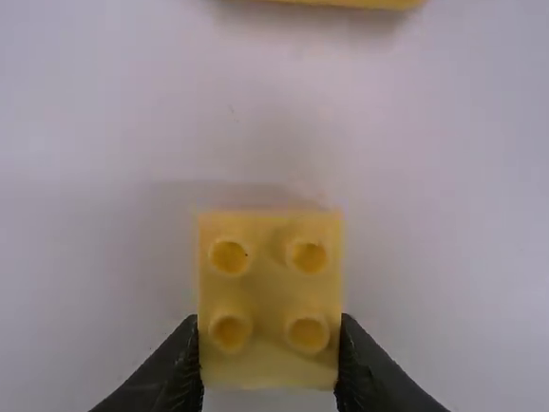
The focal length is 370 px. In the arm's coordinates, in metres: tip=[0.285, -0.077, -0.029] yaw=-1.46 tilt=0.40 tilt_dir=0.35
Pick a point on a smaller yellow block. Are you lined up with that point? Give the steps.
Smaller yellow block: pixel (269, 297)
Spot straight below the gripper: (267, 335)
Error right in the picture ≈ 0.002 m
Error up in the picture ≈ 0.015 m
Picture right, in the arm's axes = (cos(yaw), sin(yaw)) = (cos(-1.46), sin(-1.46)) = (0.111, -0.994)
Picture up, in the arm's axes = (-sin(yaw), cos(yaw)) = (0.994, 0.111)
Move = error right × picture right + error up × picture up = 0.002 × (0.111, -0.994) + 0.015 × (0.994, 0.111) = (0.015, 0.000) m
Target = tip + move = (0.285, -0.077) + (0.015, 0.000) = (0.300, -0.077) m
Length of the move = √(0.015² + 0.000²) = 0.015 m
Lined up (within 0.02 m)? 0.015 < 0.02, so yes
